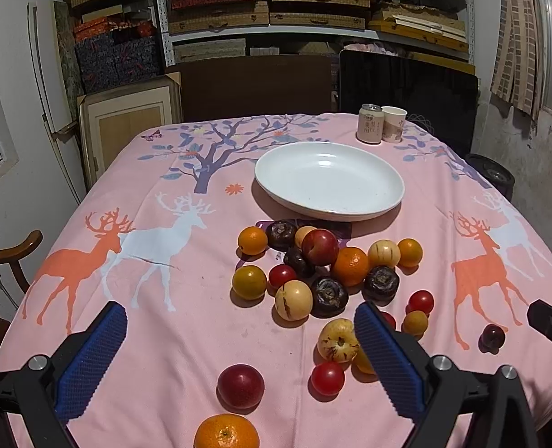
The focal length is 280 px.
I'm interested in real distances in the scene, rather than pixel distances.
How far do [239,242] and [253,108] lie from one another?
126.6 cm

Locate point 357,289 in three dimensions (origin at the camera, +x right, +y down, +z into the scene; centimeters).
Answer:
(9.6, 7.6, 30.9)

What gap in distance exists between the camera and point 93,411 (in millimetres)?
171

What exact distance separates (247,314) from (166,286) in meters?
0.101

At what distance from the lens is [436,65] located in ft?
4.082

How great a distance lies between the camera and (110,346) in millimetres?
81

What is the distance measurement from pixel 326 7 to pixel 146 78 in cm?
108.7

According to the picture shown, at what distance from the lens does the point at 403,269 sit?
0.329 metres

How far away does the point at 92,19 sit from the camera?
41.64 inches

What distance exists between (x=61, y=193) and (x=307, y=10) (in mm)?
1713

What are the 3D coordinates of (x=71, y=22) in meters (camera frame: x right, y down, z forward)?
(-1.184, -1.260, 1.009)

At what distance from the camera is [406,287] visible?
1.002 ft

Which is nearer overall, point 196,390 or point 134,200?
point 196,390

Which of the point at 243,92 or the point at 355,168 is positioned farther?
the point at 243,92

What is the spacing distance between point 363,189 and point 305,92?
3.764 feet

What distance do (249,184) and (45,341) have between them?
398 mm

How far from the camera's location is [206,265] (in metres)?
0.336

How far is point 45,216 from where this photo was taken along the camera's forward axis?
1.108 m

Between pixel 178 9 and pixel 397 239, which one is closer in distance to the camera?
pixel 397 239

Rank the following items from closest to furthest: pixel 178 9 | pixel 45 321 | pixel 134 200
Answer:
1. pixel 45 321
2. pixel 134 200
3. pixel 178 9

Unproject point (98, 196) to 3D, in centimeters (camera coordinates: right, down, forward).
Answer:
(-32.9, -5.4, 44.5)

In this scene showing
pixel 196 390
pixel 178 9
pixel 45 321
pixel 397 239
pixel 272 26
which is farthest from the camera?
pixel 272 26

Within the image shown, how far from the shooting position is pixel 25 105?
0.862 m
